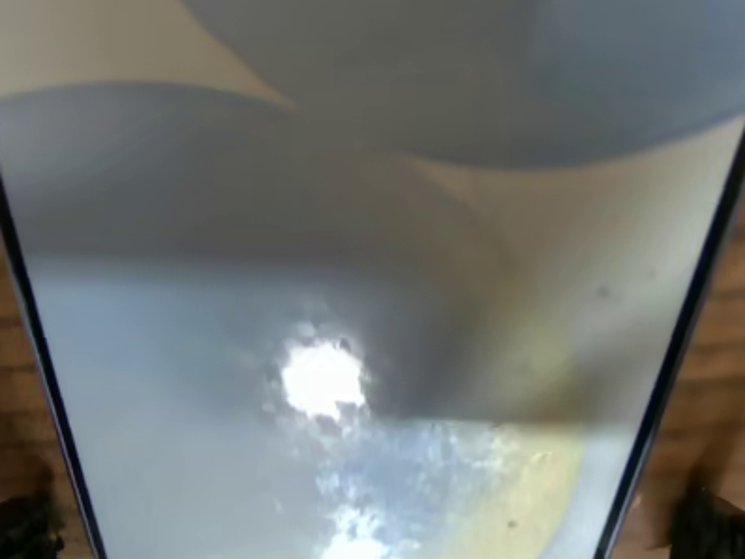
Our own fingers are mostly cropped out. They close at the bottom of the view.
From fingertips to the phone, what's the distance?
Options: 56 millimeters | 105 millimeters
56 millimeters
